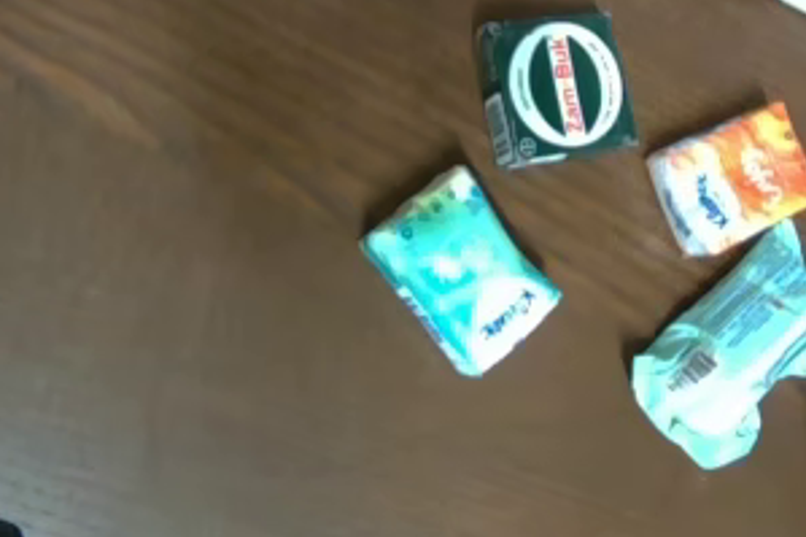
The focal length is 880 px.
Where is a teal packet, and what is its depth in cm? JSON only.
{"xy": [758, 333], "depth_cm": 40.1}
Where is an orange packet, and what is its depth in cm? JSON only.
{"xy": [737, 182], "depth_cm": 41.3}
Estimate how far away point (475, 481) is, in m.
0.386
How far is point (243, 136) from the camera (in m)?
0.364
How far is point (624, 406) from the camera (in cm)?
41.5
